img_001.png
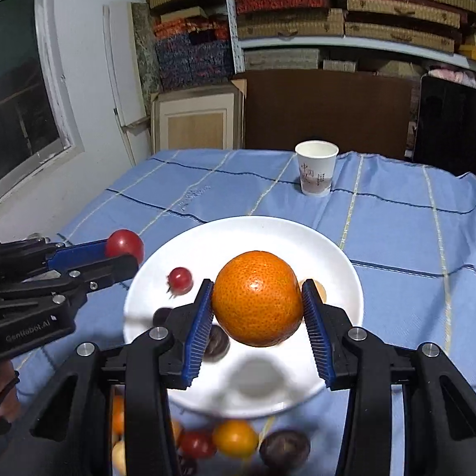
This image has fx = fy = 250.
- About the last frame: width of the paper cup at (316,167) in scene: 6.2 centimeters.
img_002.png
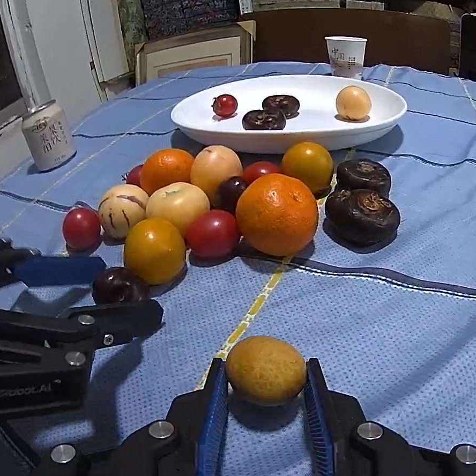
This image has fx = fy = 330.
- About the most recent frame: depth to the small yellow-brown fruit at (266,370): 11.0 centimeters.
